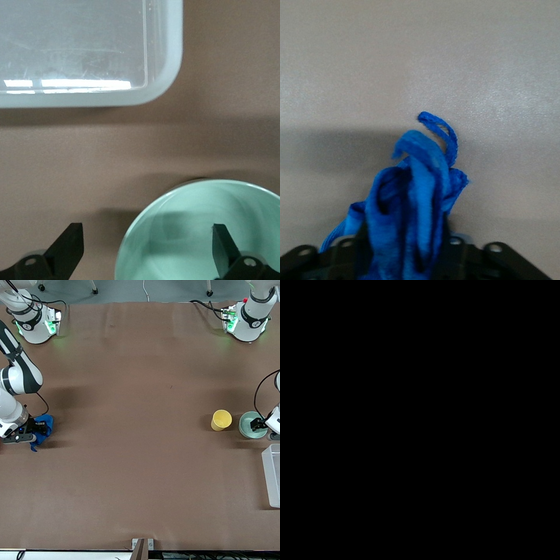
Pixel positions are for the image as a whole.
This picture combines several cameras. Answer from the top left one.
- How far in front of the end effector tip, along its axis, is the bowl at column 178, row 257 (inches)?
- 0.4 in.
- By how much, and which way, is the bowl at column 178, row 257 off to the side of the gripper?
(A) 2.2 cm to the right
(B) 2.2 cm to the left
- A
